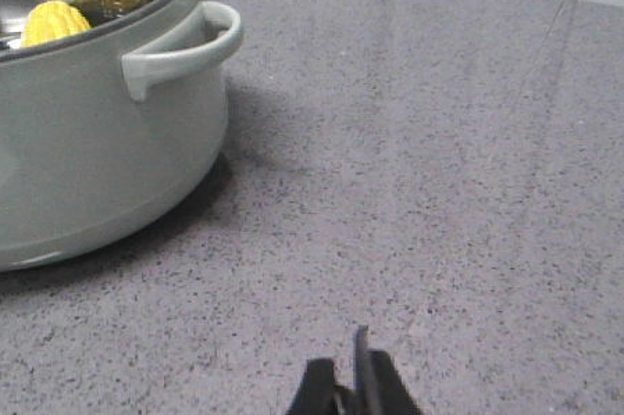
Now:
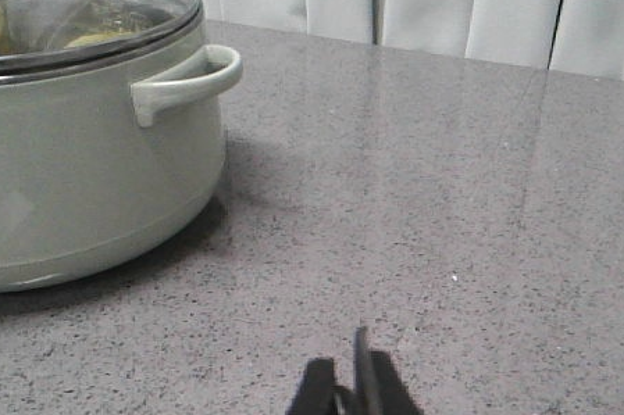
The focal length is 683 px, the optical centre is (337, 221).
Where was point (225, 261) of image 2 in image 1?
[230, 232]
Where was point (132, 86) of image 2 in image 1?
[123, 58]
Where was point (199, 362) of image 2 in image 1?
[203, 348]
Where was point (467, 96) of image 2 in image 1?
[488, 34]
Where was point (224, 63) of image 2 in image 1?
[223, 23]
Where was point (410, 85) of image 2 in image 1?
[427, 20]
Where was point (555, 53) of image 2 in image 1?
out of view
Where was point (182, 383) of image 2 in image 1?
[186, 372]
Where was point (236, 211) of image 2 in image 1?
[242, 174]
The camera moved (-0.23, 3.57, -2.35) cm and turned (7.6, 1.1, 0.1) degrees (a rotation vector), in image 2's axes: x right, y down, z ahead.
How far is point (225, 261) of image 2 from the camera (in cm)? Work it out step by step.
Same point in image 1: (230, 232)
Lens distortion: small
With the camera's turn undone = (230, 232) rotated by (-7.6, -1.1, -0.1) degrees = (215, 324)
Parallax in y = 324 - 261 = 63 px
Pixels from centre = 324 - 221 = 103 px
Depth = (focal length * move down - pixels from centre * move ahead) / parallax = (683 * 3.57 - 103 * (-2.35)) / 63 = (2438.31 - (-242.05)) / 63 = 2680.36 / 63 = 42.5 cm
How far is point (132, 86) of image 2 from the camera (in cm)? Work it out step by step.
Same point in image 1: (123, 58)
Lens distortion: small
With the camera's turn undone = (123, 58) rotated by (-7.6, -1.1, -0.1) degrees = (113, 151)
Parallax in y = 151 - 86 = 65 px
Pixels from centre = 151 - 221 = -70 px
Depth = (focal length * move down - pixels from centre * move ahead) / parallax = (683 * 3.57 - (-70) * (-2.35)) / 65 = (2438.31 - 164.5) / 65 = 2273.81 / 65 = 35.0 cm
